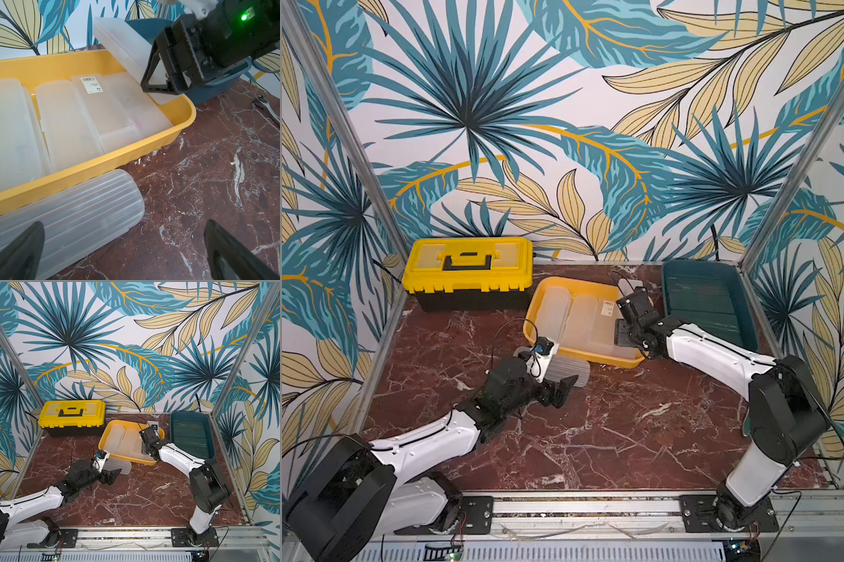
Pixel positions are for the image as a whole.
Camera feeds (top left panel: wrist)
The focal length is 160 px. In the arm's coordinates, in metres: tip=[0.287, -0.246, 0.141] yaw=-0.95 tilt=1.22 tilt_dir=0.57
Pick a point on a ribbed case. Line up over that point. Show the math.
Ribbed case: pixel (56, 211)
Spot straight below the gripper: (107, 260)
Error right in the picture ≈ -0.068 m
Error up in the picture ≈ 0.045 m
Picture right, in the arm's axes = (cos(yaw), sin(yaw)) = (cos(-0.95), sin(-0.95)) = (0.582, -0.813)
Picture up, in the arm's axes = (-sin(yaw), cos(yaw)) = (0.813, 0.582)
Move = error right * picture right + error up * picture up = -0.068 * (0.582, -0.813) + 0.045 * (0.813, 0.582) = (-0.003, 0.081) m
Goal = tip + move = (0.287, -0.246) + (-0.003, 0.081) = (0.284, -0.165) m
Length of the move = sqrt((-0.003)^2 + 0.081^2) = 0.081 m
Already lined up (within 0.02 m)? 0.081 >= 0.02, so no
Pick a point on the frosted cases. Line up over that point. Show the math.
Frosted cases: pixel (0, 131)
Spot straight below the gripper: (107, 260)
Error right in the picture ≈ -0.158 m
Error up in the picture ≈ 0.126 m
Picture right, in the arm's axes = (cos(yaw), sin(yaw)) = (cos(-0.95), sin(-0.95)) = (0.582, -0.813)
Picture up, in the arm's axes = (-sin(yaw), cos(yaw)) = (0.813, 0.582)
Move = error right * picture right + error up * picture up = -0.158 * (0.582, -0.813) + 0.126 * (0.813, 0.582) = (0.010, 0.202) m
Goal = tip + move = (0.287, -0.246) + (0.010, 0.202) = (0.297, -0.044) m
Length of the move = sqrt(0.010^2 + 0.202^2) = 0.202 m
Already lined up (within 0.02 m)? 0.202 >= 0.02, so no
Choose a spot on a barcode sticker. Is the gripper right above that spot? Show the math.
Barcode sticker: pixel (92, 85)
Spot straight below the gripper: (107, 260)
Error right in the picture ≈ -0.055 m
Error up in the picture ≈ 0.278 m
Picture right, in the arm's axes = (cos(yaw), sin(yaw)) = (cos(-0.95), sin(-0.95)) = (0.582, -0.813)
Picture up, in the arm's axes = (-sin(yaw), cos(yaw)) = (0.813, 0.582)
Move = error right * picture right + error up * picture up = -0.055 * (0.582, -0.813) + 0.278 * (0.813, 0.582) = (0.194, 0.207) m
Goal = tip + move = (0.287, -0.246) + (0.194, 0.207) = (0.481, -0.039) m
Length of the move = sqrt(0.194^2 + 0.207^2) = 0.284 m
Lined up (within 0.02 m)? 0.284 >= 0.02, so no
